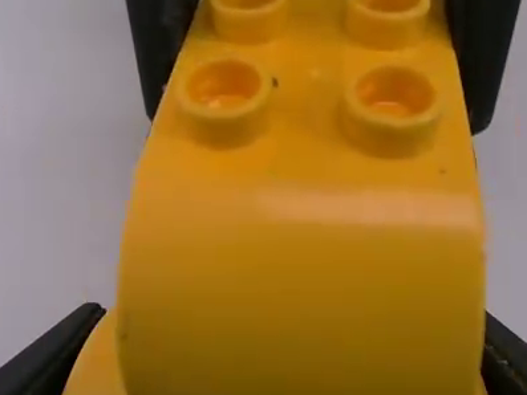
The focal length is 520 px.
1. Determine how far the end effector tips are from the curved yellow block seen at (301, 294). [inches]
2.1 in
